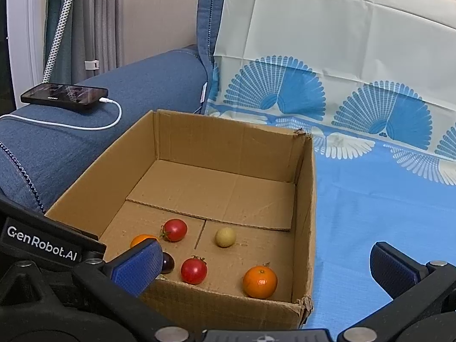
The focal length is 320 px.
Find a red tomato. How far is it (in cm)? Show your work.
Location: (195, 269)
Edges: (180, 270), (207, 270)
Apparent size = 207 − 180 = 27 px
Physical size ≈ 3.2 cm
Depth = focal length × physical size ÷ apparent size = 320 × 3.2 ÷ 27 = 37.9 cm
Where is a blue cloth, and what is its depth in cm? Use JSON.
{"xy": [33, 161], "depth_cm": 34.3}
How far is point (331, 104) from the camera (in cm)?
81.9
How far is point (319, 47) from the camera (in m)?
0.78
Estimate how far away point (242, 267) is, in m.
0.40
